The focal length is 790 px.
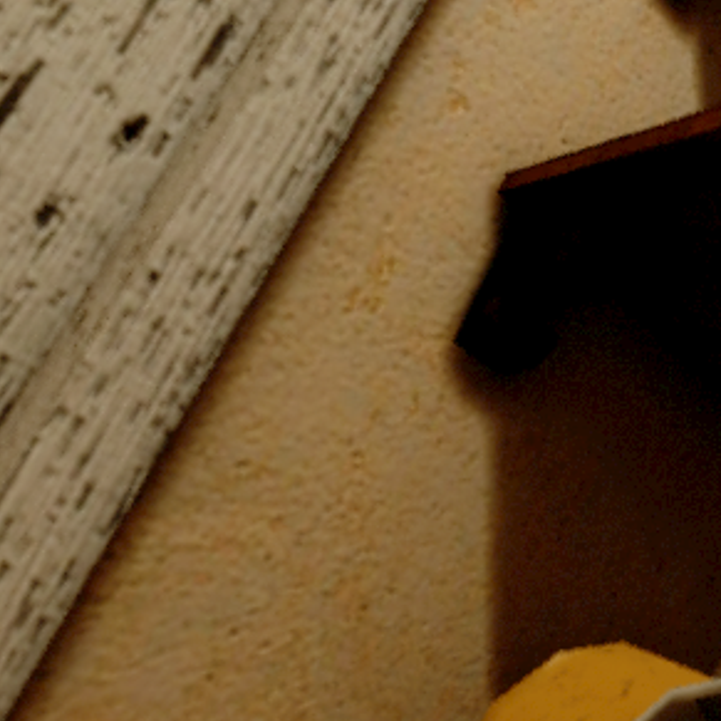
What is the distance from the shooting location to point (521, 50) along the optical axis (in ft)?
2.05

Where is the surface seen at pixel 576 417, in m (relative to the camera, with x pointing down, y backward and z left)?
(0.05, -0.65, -0.19)

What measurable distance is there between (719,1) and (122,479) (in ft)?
2.26

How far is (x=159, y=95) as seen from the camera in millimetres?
494

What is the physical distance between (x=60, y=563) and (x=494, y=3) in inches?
19.4

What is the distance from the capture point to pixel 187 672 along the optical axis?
1.66 feet

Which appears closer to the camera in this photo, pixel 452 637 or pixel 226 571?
pixel 226 571

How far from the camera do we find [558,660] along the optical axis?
1.45 feet

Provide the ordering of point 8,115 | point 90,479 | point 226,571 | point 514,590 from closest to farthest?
point 90,479 → point 8,115 → point 226,571 → point 514,590

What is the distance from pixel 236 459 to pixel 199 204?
16 centimetres

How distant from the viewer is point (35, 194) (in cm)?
46

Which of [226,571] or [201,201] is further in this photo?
[226,571]

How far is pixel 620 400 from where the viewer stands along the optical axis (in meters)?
0.68

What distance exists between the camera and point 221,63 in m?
0.51

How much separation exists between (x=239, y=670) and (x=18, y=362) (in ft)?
0.76

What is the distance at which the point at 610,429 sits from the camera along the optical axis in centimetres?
67

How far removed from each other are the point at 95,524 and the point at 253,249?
169mm

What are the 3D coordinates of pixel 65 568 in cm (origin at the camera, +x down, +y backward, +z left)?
(11, -42, 14)

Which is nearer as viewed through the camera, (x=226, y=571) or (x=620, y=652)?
(x=620, y=652)

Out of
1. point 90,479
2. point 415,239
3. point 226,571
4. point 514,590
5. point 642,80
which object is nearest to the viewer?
point 90,479

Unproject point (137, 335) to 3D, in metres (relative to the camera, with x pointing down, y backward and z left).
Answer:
(-0.01, -0.44, 0.11)

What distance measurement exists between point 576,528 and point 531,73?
38 centimetres

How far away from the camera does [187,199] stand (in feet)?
1.47
